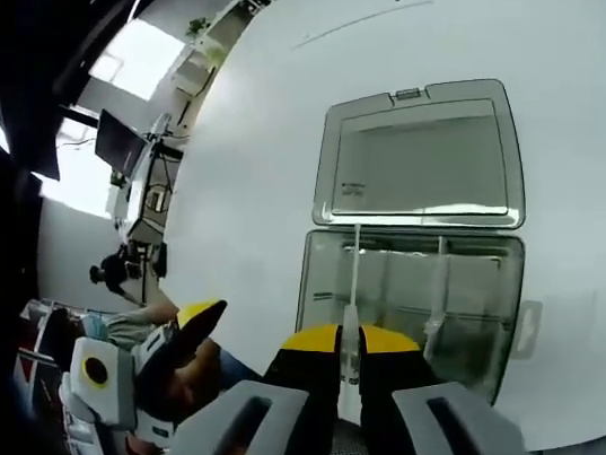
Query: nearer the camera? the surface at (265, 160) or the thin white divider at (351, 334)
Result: The thin white divider at (351, 334).
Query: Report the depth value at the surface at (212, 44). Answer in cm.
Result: I'd estimate 266.7 cm.
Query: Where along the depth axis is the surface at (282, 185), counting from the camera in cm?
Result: About 30.5 cm.
